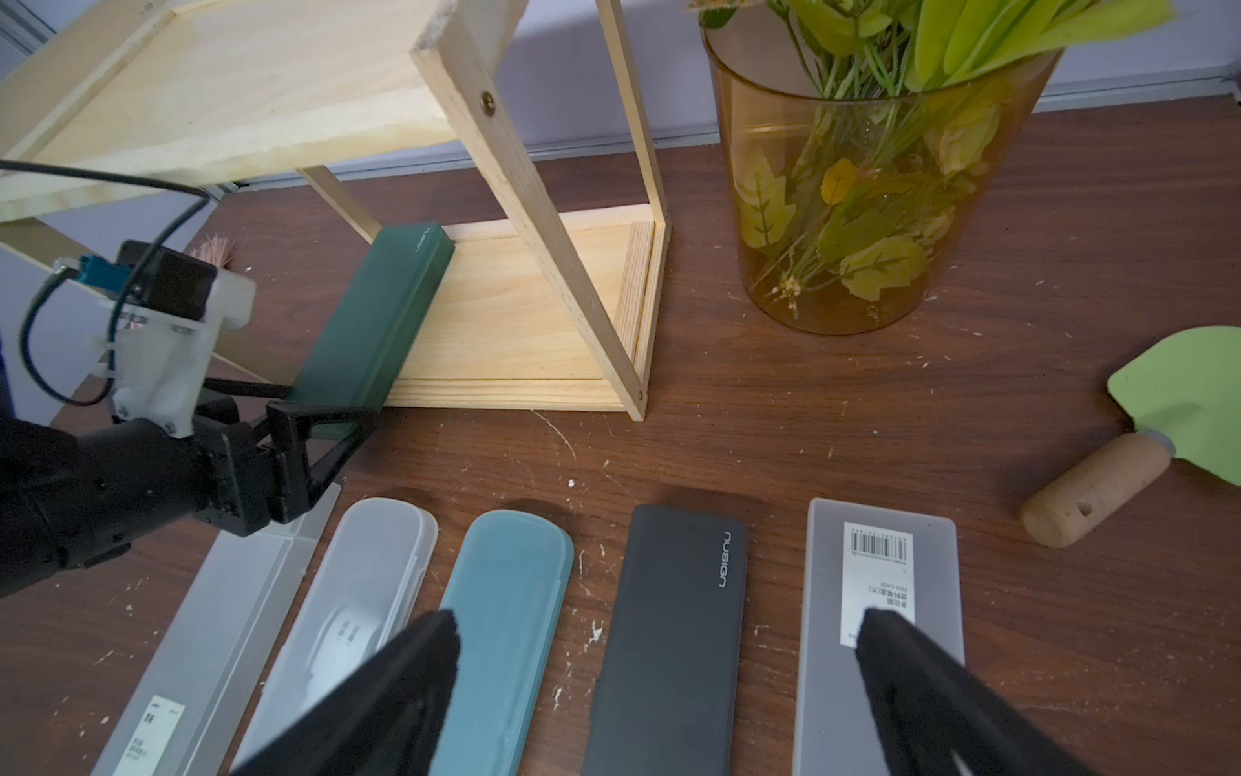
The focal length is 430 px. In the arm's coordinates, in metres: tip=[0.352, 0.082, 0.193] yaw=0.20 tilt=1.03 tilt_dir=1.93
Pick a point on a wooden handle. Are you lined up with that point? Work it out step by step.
Wooden handle: pixel (1109, 478)
Spot straight below the gripper: (712, 660)
Offset right in the picture ≈ 0.201 m
Offset up in the picture ≈ 0.074 m
Picture right, in the arm's axes = (cos(yaw), sin(yaw)) = (cos(0.20), sin(0.20)) = (0.980, 0.199)
Picture up, in the arm's axes = (-sin(yaw), cos(yaw)) = (-0.199, 0.980)
Move = offset right × picture right + offset up × picture up = 0.201 × (0.980, 0.199) + 0.074 × (-0.199, 0.980) = (0.182, 0.113) m
Goal = tip + move = (0.352, 0.082) + (0.182, 0.113) = (0.534, 0.195) m
Distance to move = √(0.182² + 0.113²) = 0.214 m
Lined up (within 0.02 m)? 0.214 ≥ 0.02, so no
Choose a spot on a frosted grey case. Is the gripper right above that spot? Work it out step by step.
Frosted grey case: pixel (837, 736)
Spot straight below the gripper: (712, 660)
Offset right in the picture ≈ 0.054 m
Offset up in the picture ≈ -0.028 m
Picture right, in the arm's axes = (cos(yaw), sin(yaw)) = (cos(0.20), sin(0.20)) = (0.980, 0.199)
Picture up, in the arm's axes = (-sin(yaw), cos(yaw)) = (-0.199, 0.980)
Move = offset right × picture right + offset up × picture up = 0.054 × (0.980, 0.199) + (-0.028) × (-0.199, 0.980) = (0.058, -0.017) m
Goal = tip + move = (0.352, 0.082) + (0.058, -0.017) = (0.410, 0.065) m
Distance to move = √(0.058² + (-0.017)²) = 0.060 m
Lined up (within 0.02 m)? 0.060 ≥ 0.02, so no
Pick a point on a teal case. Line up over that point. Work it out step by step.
Teal case: pixel (514, 561)
Spot straight below the gripper: (712, 660)
Offset right in the picture ≈ -0.124 m
Offset up in the picture ≈ 0.051 m
Picture right, in the arm's axes = (cos(yaw), sin(yaw)) = (cos(0.20), sin(0.20)) = (0.980, 0.199)
Picture up, in the arm's axes = (-sin(yaw), cos(yaw)) = (-0.199, 0.980)
Move = offset right × picture right + offset up × picture up = -0.124 × (0.980, 0.199) + 0.051 × (-0.199, 0.980) = (-0.132, 0.025) m
Goal = tip + move = (0.352, 0.082) + (-0.132, 0.025) = (0.220, 0.107) m
Distance to move = √((-0.132)² + 0.025²) = 0.134 m
Lined up to begin with (within 0.02 m)? 0.134 ≥ 0.02, so no
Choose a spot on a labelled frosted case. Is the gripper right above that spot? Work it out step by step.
Labelled frosted case: pixel (368, 580)
Spot straight below the gripper: (712, 660)
Offset right in the picture ≈ -0.237 m
Offset up in the picture ≈ 0.044 m
Picture right, in the arm's axes = (cos(yaw), sin(yaw)) = (cos(0.20), sin(0.20)) = (0.980, 0.199)
Picture up, in the arm's axes = (-sin(yaw), cos(yaw)) = (-0.199, 0.980)
Move = offset right × picture right + offset up × picture up = -0.237 × (0.980, 0.199) + 0.044 × (-0.199, 0.980) = (-0.241, -0.004) m
Goal = tip + move = (0.352, 0.082) + (-0.241, -0.004) = (0.111, 0.078) m
Distance to move = √((-0.241)² + (-0.004)²) = 0.241 m
Lined up (within 0.02 m)? 0.241 ≥ 0.02, so no
